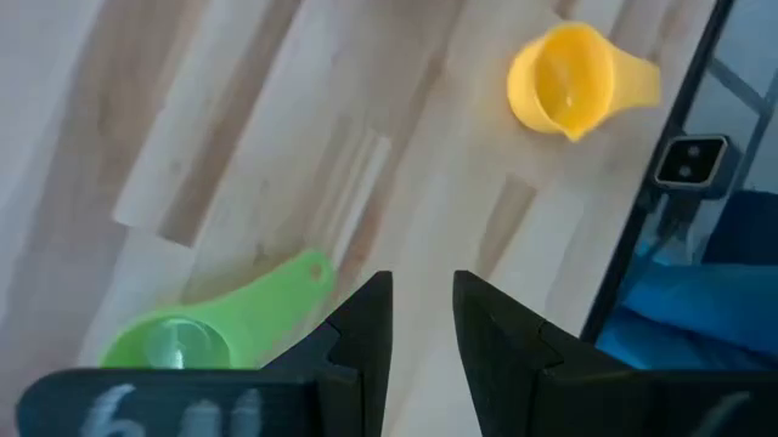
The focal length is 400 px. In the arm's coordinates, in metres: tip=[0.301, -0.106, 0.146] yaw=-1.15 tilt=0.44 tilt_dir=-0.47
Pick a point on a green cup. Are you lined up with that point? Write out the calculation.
Green cup: at (192, 345)
Spot straight below the gripper: (324, 233)
Gap right in the picture ≈ -0.081 m
Gap up in the picture ≈ -0.063 m
Picture right, in the arm's axes = (cos(yaw), sin(yaw)) = (cos(-1.15), sin(-1.15)) = (0.408, -0.913)
Picture up, in the arm's axes = (-sin(yaw), cos(yaw)) = (0.913, 0.408)
Move = gap right · picture right + gap up · picture up = -0.081 · (0.408, -0.913) + (-0.063) · (0.913, 0.408) = (-0.091, 0.048) m
Goal = tip + move = (0.301, -0.106) + (-0.091, 0.048) = (0.210, -0.058) m
Length of the move = √((-0.091)² + 0.048²) = 0.103 m
Lined up (within 0.02 m)? 0.103 ≥ 0.02, so no
